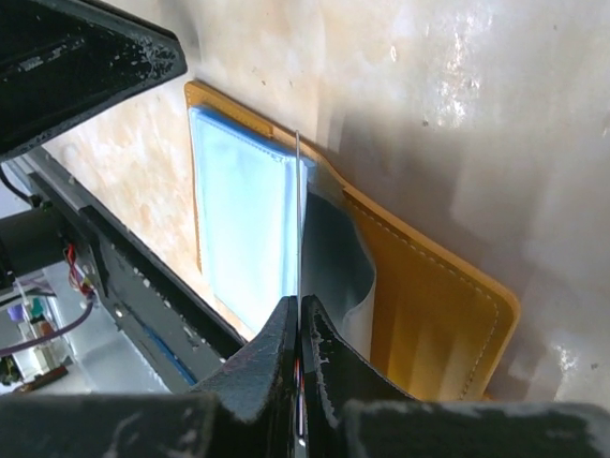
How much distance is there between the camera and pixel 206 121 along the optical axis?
0.186 metres

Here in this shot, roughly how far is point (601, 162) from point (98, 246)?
0.426m

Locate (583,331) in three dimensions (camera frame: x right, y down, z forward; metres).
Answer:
(0.065, 0.024, 0.105)

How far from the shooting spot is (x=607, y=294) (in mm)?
98

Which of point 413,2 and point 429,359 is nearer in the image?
point 413,2

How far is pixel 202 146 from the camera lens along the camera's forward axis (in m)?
0.196

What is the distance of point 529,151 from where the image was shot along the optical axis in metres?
0.101

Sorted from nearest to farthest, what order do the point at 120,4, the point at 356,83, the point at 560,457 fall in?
the point at 560,457 < the point at 356,83 < the point at 120,4

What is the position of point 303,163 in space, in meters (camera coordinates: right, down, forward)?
(0.000, -0.021, 0.151)

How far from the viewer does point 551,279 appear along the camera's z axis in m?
0.107

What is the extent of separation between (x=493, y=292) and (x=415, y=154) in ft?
0.135

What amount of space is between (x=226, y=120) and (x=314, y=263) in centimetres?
6.8

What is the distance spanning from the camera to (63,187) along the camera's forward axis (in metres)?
0.477

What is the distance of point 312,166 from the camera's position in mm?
151

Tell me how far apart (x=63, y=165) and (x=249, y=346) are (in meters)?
0.411

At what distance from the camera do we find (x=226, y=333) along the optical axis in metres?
0.291

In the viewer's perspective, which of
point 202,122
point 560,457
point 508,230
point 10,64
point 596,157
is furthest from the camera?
point 202,122

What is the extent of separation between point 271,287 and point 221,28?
0.102 m

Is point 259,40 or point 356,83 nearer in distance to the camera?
point 356,83

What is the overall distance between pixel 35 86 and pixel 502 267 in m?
0.162

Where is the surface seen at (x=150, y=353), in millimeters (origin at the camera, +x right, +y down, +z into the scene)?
(-139, 112, 416)

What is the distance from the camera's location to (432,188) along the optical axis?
0.406 ft
